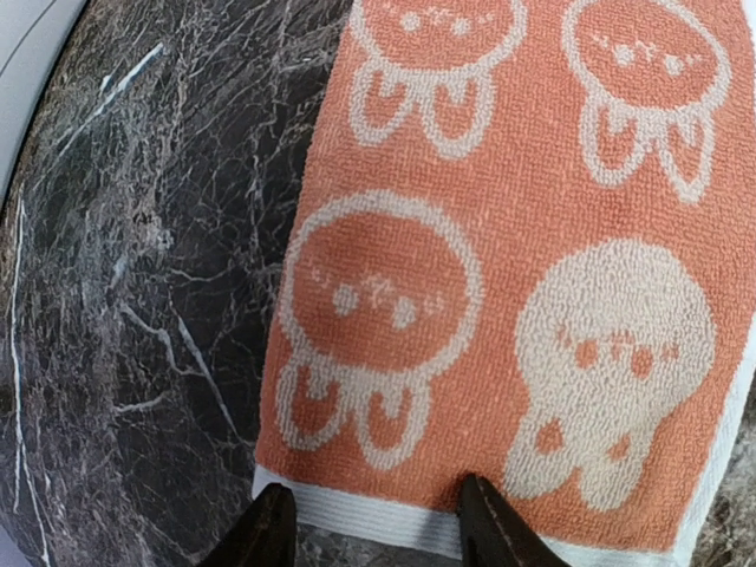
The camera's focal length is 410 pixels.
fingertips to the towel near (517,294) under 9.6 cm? Yes.
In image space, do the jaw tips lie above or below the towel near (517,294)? Below.
